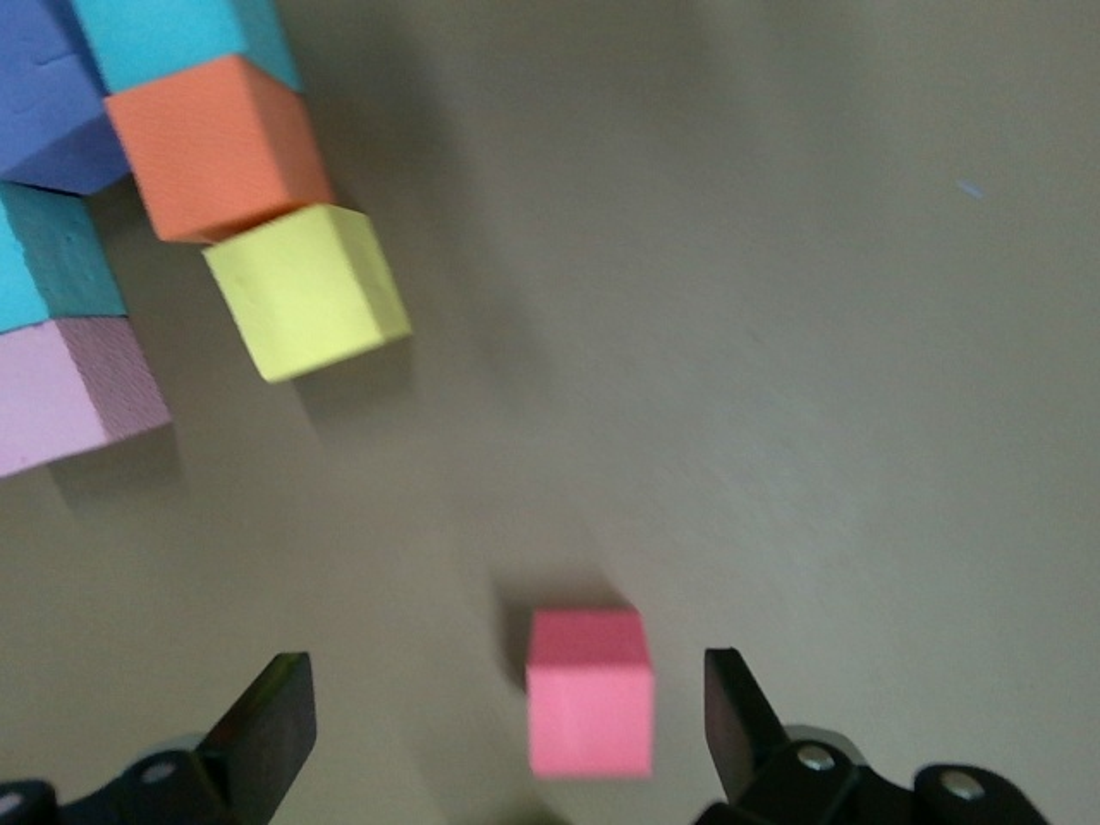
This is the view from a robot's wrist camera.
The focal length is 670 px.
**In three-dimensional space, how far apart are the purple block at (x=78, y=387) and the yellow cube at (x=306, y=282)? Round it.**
0.12 m

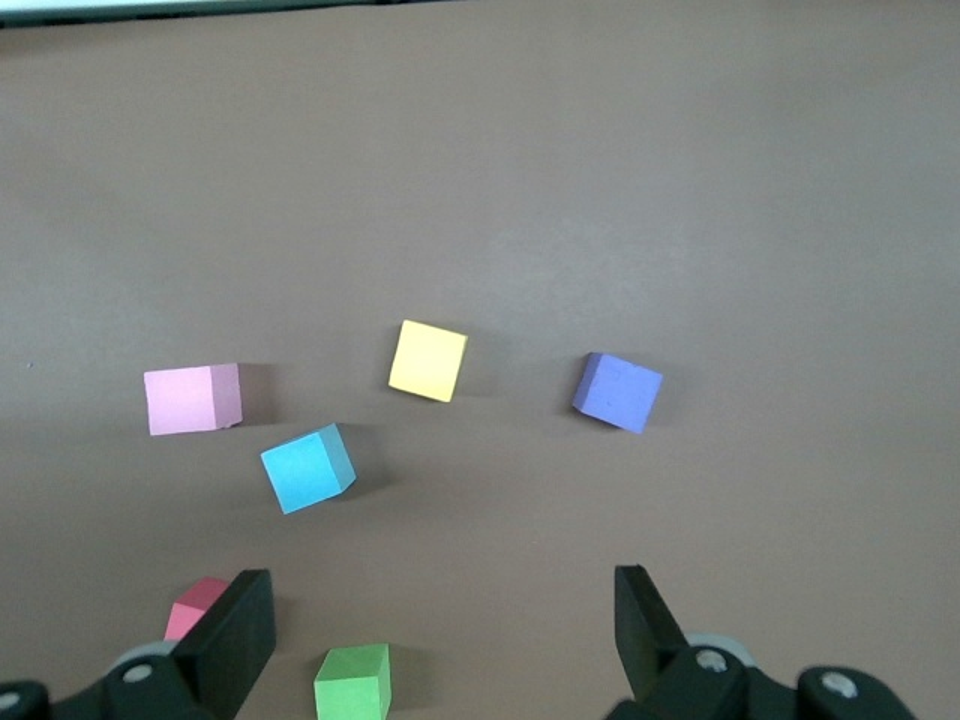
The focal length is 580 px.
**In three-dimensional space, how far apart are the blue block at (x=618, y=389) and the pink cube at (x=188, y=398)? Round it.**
0.39 m

